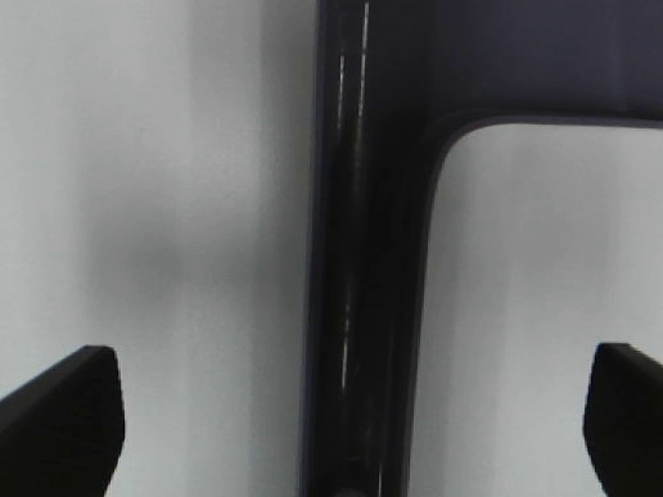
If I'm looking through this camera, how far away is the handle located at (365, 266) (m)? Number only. 0.183
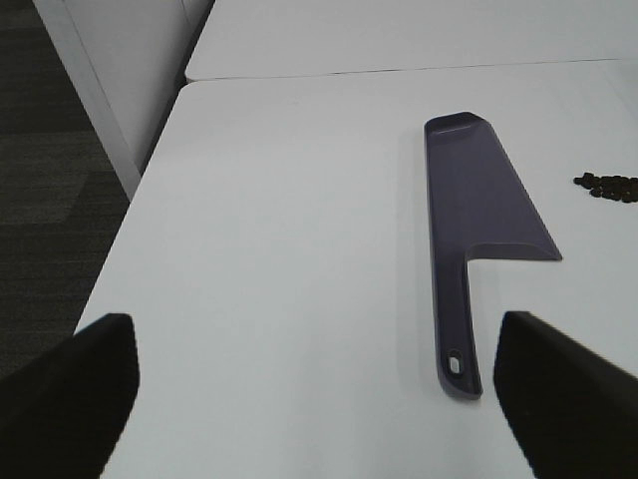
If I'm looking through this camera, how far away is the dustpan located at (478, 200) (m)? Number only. 0.512
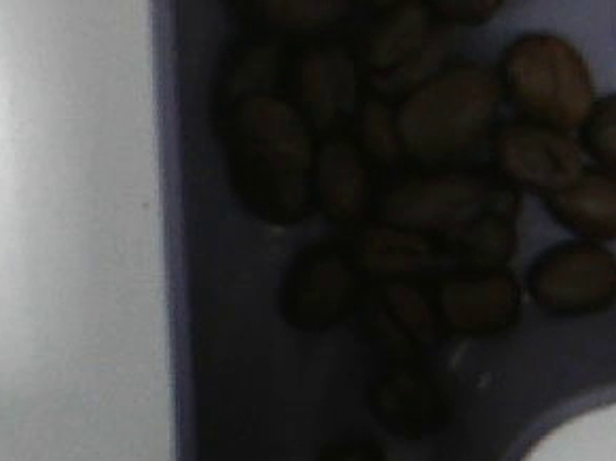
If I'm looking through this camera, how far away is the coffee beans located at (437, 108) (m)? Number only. 0.115
